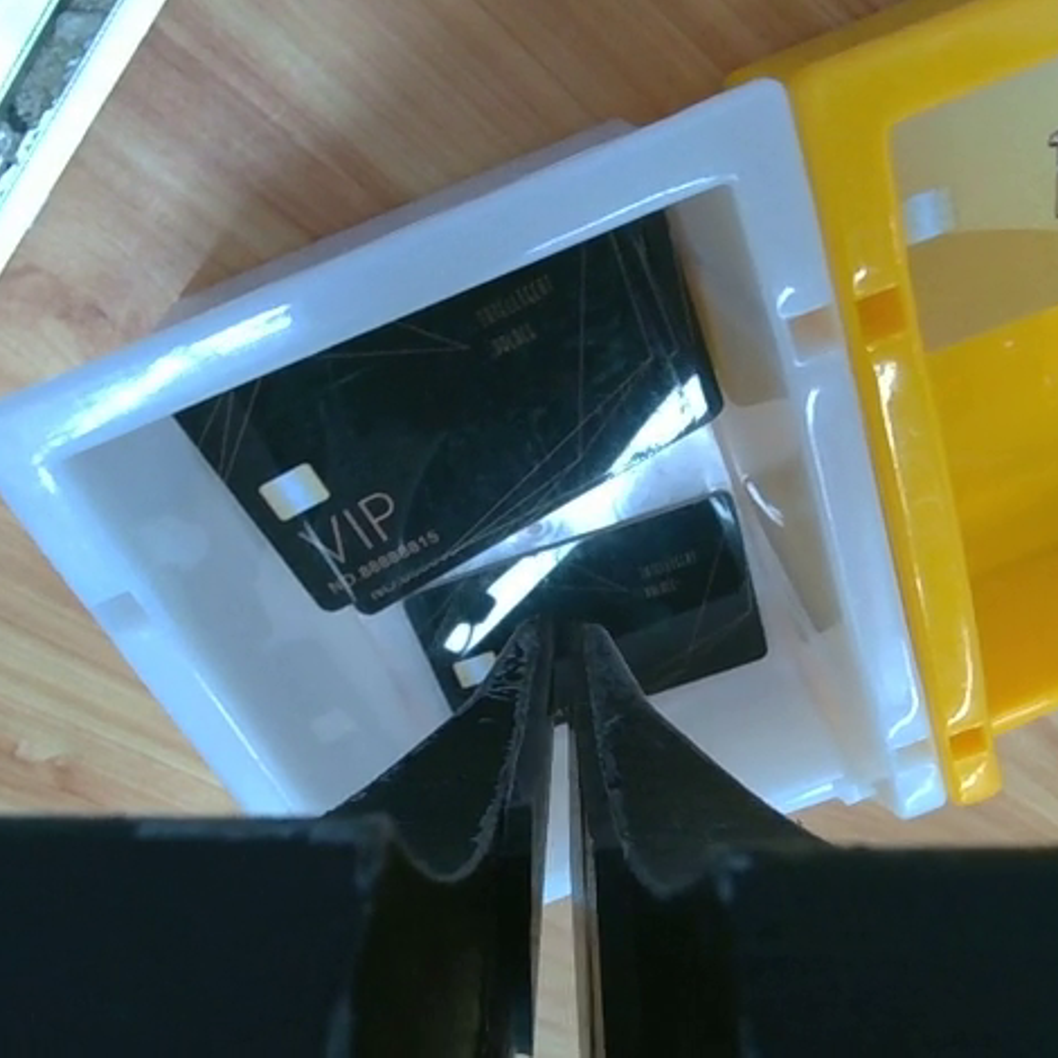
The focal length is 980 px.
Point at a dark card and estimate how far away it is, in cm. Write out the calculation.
Position in the image: (408, 444)
Edge pixels: (255, 521), (698, 332)
Size in the image = √((698 − 255)² + (521 − 332)²) = 482 px
Actual size ≈ 9.1 cm
Distance from the camera = focal length × actual size ÷ size in the image = 980 × 9.1 ÷ 482 = 18.5 cm
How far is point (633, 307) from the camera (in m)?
0.176
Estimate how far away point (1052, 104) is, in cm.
16.7
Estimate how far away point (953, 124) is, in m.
0.167
